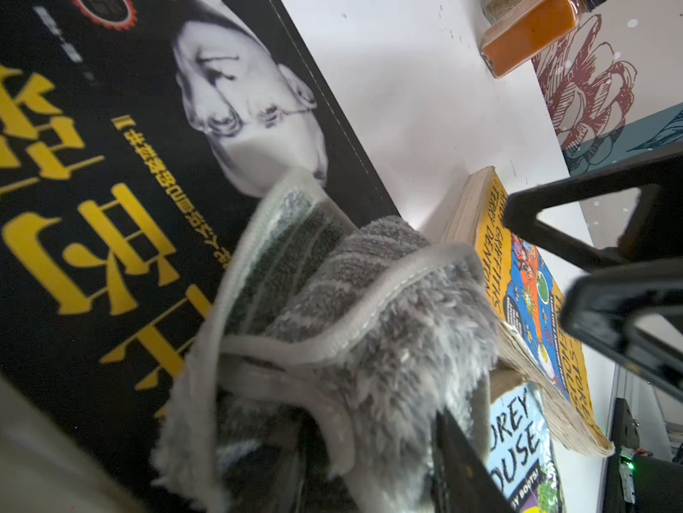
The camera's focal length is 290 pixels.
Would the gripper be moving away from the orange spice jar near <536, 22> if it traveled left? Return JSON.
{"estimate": true}
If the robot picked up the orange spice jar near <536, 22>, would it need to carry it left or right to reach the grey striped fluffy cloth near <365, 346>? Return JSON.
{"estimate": "left"}
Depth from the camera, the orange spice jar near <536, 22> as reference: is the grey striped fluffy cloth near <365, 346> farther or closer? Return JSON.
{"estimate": "closer"}
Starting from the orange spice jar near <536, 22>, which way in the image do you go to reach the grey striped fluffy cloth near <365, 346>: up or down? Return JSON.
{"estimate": "down"}
